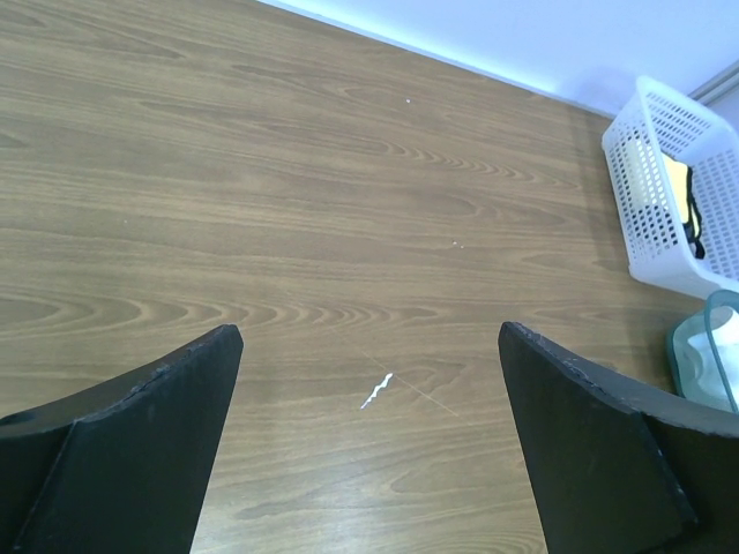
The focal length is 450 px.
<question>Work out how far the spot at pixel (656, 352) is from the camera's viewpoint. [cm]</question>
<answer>62.2 centimetres.</answer>
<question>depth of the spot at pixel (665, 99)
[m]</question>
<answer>0.725 metres.</answer>
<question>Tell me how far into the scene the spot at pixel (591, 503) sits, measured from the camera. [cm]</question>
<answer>8.7 centimetres.</answer>
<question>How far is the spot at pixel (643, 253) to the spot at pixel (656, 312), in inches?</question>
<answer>3.7 inches.</answer>
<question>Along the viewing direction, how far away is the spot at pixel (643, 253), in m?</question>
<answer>0.636 metres.</answer>
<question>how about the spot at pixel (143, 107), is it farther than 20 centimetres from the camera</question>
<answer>Yep.</answer>
